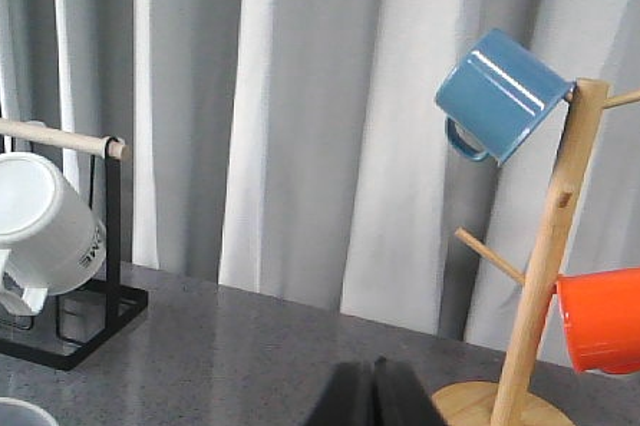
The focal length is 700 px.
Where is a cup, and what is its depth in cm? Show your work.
Position in the image: (497, 95)
Opposite edges: (452, 144), (532, 56)
Size in the image = sqrt((532 - 452)^2 + (144 - 56)^2) = 119 px
Physical size ≈ 8.6 cm
Distance from the camera = focal length * physical size / size in the image = 700 * 8.6 / 119 = 50.6 cm
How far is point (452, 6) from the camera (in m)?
0.624
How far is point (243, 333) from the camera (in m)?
0.667
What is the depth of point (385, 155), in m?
0.682
